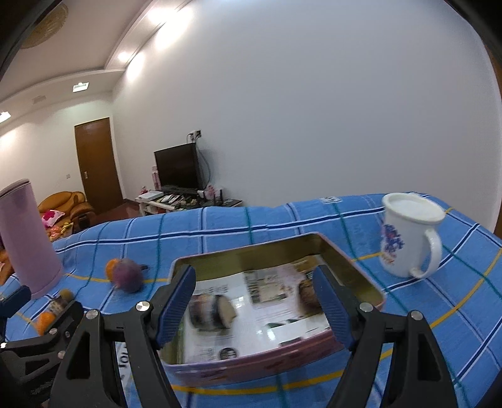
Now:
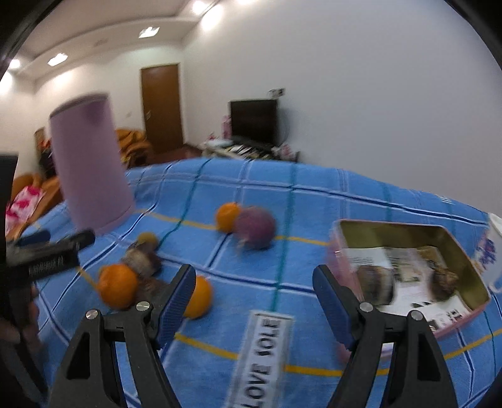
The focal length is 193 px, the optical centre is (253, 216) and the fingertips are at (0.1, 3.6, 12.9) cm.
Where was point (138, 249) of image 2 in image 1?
[57, 301]
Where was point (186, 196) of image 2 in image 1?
[92, 257]
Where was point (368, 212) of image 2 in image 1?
[227, 241]
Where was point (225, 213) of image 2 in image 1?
[110, 268]
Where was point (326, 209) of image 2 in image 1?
[187, 249]
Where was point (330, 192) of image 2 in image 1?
[189, 233]
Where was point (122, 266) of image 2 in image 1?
[48, 312]
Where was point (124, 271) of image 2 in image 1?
[49, 314]
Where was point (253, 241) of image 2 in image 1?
[122, 286]
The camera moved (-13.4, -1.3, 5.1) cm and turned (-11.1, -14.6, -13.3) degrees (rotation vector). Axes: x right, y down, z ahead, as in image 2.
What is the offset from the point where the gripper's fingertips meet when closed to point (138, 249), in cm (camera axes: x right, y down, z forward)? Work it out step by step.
In image 1: (57, 301)
Lens distortion: too large to triangulate
Depth ≈ 17.7 cm
Right of the camera ≈ -12.2 cm
Down from the camera ≈ 3.6 cm
From the fingertips = (right, down, depth) − fingertips = (-12.2, 3.6, 17.7) − (0.1, 3.6, 12.9) = (-12.3, 0.0, 4.8) cm
If I closed now, would that point be between the fingertips? no
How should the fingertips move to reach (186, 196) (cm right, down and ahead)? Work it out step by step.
In image 1: (92, 257)
Lens distortion: too large to triangulate
Depth ≈ 30.2 cm
Right of the camera ≈ -11.0 cm
Down from the camera ≈ -3.2 cm
From the fingertips = (right, down, depth) − fingertips = (-11.0, -3.2, 30.2) − (0.1, 3.6, 12.9) = (-11.1, -6.8, 17.3) cm
If I closed now, would that point be between the fingertips? no
